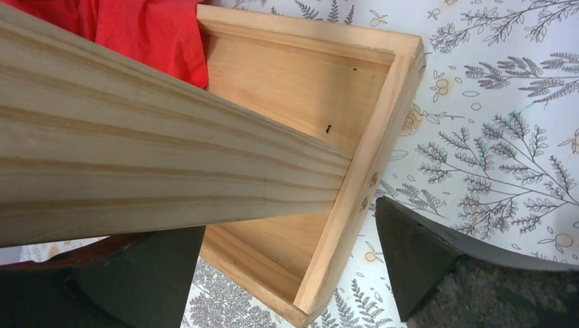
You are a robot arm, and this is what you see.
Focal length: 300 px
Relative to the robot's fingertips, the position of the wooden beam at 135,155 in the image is higher.
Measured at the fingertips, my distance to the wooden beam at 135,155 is 8.3 cm.
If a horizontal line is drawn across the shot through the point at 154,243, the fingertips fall above it.
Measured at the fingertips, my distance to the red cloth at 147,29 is 30.4 cm.
